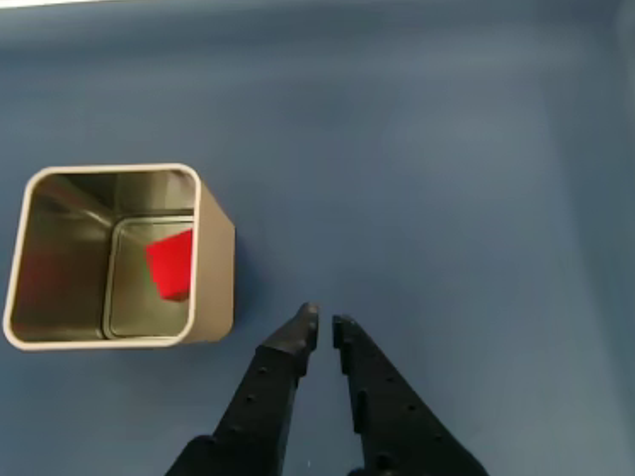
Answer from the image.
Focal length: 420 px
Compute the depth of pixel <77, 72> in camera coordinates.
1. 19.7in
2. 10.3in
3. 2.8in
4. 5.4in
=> 2.
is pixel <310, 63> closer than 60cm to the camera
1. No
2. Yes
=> 2.
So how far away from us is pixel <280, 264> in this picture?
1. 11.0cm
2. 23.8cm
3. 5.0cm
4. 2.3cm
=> 2.
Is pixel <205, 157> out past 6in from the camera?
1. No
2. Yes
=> 2.
